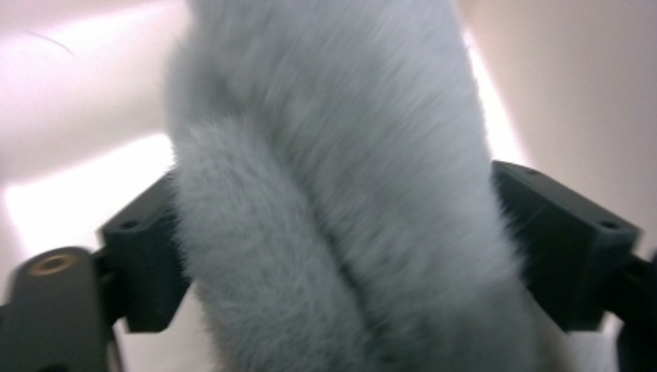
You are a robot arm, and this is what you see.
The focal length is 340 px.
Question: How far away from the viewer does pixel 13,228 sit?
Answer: 12.2cm

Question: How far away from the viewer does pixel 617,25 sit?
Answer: 19.1cm

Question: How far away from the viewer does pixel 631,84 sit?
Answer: 18.4cm

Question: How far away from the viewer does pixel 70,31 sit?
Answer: 13.7cm

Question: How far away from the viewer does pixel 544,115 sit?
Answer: 17.1cm

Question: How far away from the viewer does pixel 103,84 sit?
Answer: 13.6cm

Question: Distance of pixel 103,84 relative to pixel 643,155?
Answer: 26.3cm

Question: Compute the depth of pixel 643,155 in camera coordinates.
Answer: 17.6cm

